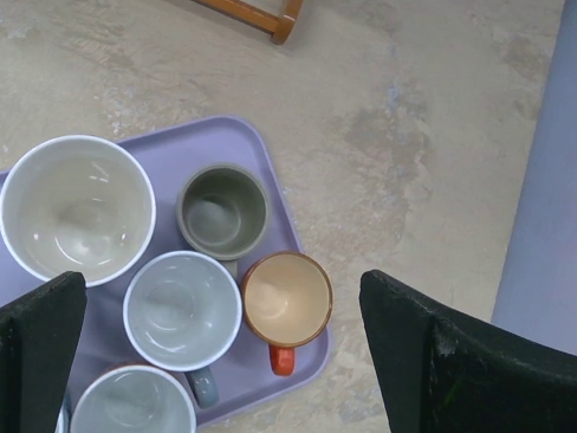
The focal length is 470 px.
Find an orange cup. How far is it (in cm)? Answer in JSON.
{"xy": [286, 289], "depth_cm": 35.6}
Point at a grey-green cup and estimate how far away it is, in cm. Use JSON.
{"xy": [224, 205], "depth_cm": 36.3}
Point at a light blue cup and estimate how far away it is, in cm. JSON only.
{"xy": [182, 305], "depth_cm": 34.6}
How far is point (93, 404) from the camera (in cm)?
27.4
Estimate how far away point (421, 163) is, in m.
0.420
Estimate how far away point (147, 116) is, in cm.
37.3
